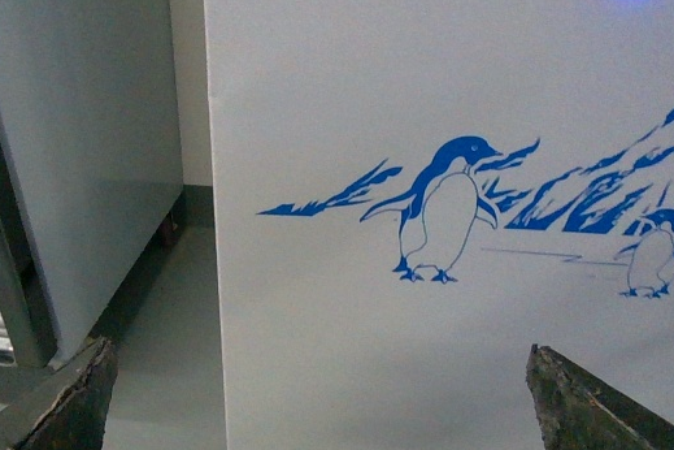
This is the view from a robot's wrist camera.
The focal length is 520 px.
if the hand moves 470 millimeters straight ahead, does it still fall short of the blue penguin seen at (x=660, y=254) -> no
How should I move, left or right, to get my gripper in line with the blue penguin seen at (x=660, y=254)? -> right
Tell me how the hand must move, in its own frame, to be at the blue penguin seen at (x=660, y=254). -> right 263 millimeters, down 112 millimeters, forward 234 millimeters
